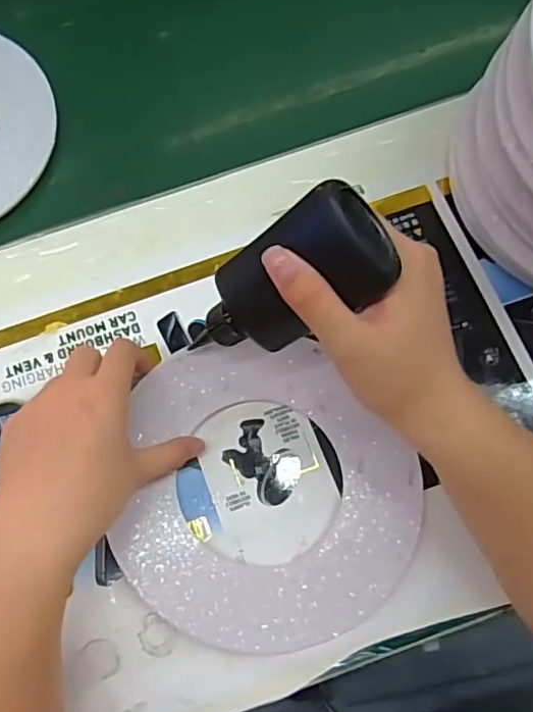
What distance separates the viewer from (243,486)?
37.2 centimetres

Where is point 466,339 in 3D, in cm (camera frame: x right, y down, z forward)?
(12.9, -0.8, 41.5)

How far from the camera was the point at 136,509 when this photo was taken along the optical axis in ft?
1.140

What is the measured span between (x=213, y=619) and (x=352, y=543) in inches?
3.74

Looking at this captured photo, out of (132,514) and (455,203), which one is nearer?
(132,514)

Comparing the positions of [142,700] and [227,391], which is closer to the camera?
[142,700]

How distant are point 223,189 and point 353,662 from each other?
0.329 metres

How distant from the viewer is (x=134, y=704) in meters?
0.319

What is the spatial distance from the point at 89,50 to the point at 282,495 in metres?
0.520

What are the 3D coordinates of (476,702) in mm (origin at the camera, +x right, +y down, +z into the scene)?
(164, 279, 476)

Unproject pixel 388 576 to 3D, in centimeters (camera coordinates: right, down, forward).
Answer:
(6.9, 13.1, 34.8)

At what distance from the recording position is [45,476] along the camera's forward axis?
0.885ft

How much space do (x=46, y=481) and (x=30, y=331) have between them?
0.154 metres

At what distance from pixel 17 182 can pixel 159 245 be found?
11.6 cm

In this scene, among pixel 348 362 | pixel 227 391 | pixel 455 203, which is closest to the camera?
pixel 348 362

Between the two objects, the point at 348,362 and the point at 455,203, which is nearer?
the point at 348,362

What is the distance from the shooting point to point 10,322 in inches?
15.23

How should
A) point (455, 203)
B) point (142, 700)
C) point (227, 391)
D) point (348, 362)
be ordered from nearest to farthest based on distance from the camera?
point (348, 362) < point (142, 700) < point (227, 391) < point (455, 203)

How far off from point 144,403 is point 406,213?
0.234 meters

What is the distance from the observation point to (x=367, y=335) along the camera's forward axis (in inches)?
11.07

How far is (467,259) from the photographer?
436 millimetres

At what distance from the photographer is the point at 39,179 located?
427 mm

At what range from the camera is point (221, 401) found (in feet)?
1.258
